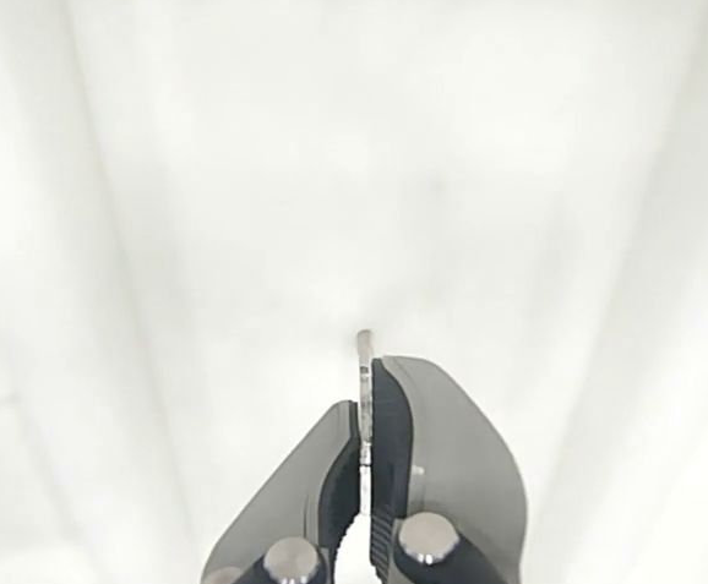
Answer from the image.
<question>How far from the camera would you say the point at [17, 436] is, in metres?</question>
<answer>I'd say 0.178 m.</answer>
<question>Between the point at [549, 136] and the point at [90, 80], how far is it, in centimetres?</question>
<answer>Roughly 10.7 cm.</answer>
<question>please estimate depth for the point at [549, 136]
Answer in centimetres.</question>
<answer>Estimated at 15.3 cm.</answer>
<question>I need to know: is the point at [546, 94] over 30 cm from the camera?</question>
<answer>No.</answer>
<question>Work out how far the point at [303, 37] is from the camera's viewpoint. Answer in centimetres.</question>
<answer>Roughly 13.6 cm from the viewpoint.</answer>
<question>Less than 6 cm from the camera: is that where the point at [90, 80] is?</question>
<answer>No.</answer>
